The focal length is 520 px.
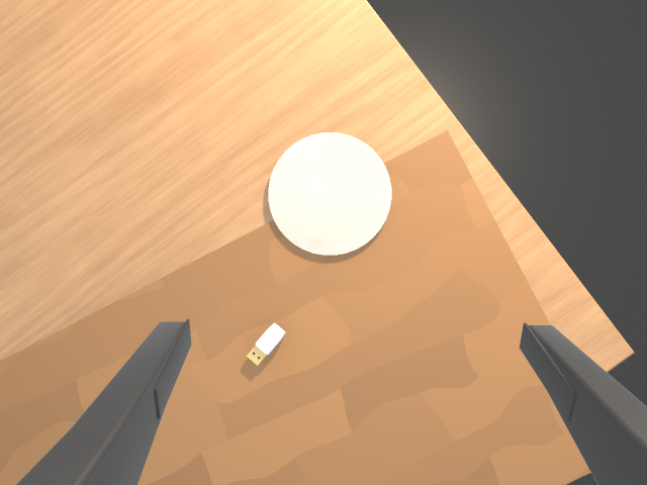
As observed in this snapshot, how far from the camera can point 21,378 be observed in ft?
1.427

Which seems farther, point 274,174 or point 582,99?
point 582,99

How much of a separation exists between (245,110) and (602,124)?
104.1 cm

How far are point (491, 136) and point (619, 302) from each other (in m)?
0.470

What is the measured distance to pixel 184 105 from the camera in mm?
437

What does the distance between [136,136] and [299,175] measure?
0.464 ft

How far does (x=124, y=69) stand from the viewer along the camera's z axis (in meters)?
0.441

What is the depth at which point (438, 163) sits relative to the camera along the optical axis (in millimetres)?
424

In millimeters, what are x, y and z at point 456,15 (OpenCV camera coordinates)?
(308, -525, 1214)

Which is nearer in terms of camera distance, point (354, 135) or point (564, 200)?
point (354, 135)

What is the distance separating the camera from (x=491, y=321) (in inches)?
16.48

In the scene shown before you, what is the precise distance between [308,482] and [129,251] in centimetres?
23.9

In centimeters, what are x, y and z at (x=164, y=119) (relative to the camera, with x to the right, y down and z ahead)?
(-13.3, -10.3, 43.8)

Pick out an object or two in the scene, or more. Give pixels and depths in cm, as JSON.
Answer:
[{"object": "coaster", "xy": [330, 193], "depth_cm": 42.3}, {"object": "plug", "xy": [266, 344], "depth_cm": 41.6}]

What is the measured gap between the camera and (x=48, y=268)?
0.439m

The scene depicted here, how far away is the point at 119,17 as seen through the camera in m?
0.442

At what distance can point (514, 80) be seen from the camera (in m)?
1.204
